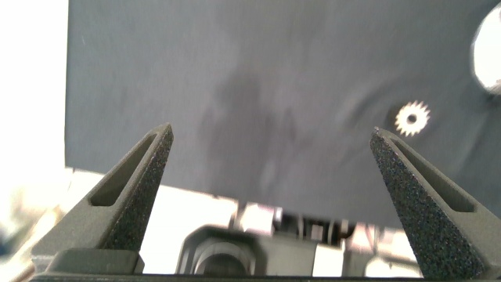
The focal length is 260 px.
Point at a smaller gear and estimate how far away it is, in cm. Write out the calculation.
Location: (411, 121)
Edges: (401, 107), (422, 128)
Apparent size = sqrt((422 - 401)**2 + (128 - 107)**2) = 30 px
Actual size ~ 4.1 cm
Distance from the camera = focal length * actual size / apparent size = 260 * 4.1 / 30 = 35.5 cm
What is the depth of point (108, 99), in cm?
34.6
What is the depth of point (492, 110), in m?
0.357
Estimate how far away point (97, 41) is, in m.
0.328
